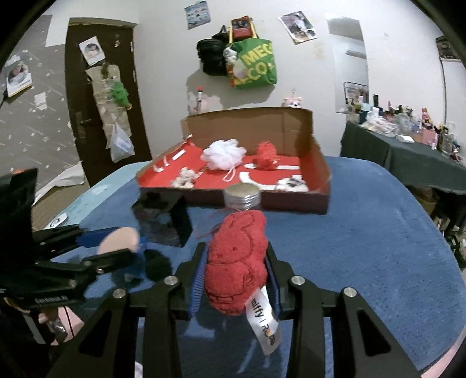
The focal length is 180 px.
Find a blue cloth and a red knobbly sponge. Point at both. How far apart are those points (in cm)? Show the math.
Blue cloth: pixel (376, 242), depth: about 18.6 cm
Red knobbly sponge: pixel (235, 268), depth: about 9.5 cm
Offset in the image plane: about 19.9 cm
Depth offset = 18.6 - 9.5 = 9.1 cm
Total distance = sqrt(offset in the image plane^2 + depth offset^2) = sqrt(19.9^2 + 9.1^2) = 21.9 cm
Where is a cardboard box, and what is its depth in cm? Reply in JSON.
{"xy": [287, 128], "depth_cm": 42.5}
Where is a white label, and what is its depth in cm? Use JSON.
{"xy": [259, 313], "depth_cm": 8.2}
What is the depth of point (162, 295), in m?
0.066
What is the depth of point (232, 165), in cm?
39.4
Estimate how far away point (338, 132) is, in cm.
112.8
